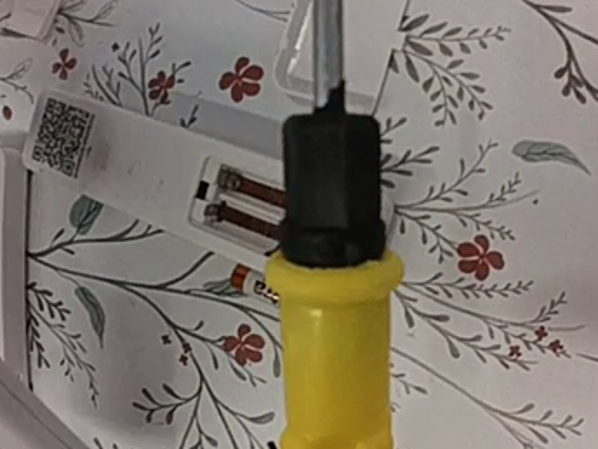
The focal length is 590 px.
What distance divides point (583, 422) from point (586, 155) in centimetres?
8.4

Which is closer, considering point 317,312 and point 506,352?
point 317,312

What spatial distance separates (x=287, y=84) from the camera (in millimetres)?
204

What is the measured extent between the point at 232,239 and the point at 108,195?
5.1 cm

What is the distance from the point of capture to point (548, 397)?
0.171 m

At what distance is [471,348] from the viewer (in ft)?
0.593

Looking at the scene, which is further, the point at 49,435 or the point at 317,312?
the point at 49,435

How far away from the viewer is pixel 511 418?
176mm

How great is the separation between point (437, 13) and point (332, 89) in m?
0.126

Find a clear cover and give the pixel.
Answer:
(357,25)

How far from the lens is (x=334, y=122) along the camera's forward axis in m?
0.073

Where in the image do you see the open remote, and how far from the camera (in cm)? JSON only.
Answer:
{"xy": [131, 159], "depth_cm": 20.4}

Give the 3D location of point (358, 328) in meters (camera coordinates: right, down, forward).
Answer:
(0.008, 0.013, 0.075)

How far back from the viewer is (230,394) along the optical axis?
0.213 meters

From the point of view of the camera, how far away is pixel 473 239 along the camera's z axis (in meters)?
0.181

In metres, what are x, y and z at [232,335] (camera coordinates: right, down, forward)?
(-0.024, 0.040, 0.212)

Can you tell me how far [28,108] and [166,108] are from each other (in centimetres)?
8.0

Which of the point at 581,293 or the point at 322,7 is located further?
the point at 581,293

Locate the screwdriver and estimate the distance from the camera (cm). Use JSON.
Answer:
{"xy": [332, 340], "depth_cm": 7.5}

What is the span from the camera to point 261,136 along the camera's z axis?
208 mm
